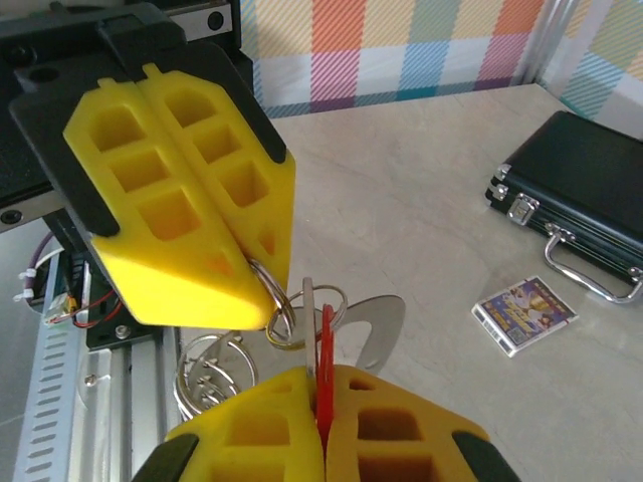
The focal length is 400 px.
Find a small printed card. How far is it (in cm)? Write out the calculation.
Position in the image: (525, 311)
Endpoints: (509, 287), (539, 339)
Size in pixels = √((539 - 509)² + (339 - 287)²) = 60 px
Real size ≈ 5.9 cm
Distance = focal length · real size / size in pixels = 400 · 5.9 / 60 = 39.3 cm
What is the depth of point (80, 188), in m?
0.08
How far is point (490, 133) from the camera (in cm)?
64.9
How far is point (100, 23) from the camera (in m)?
0.10
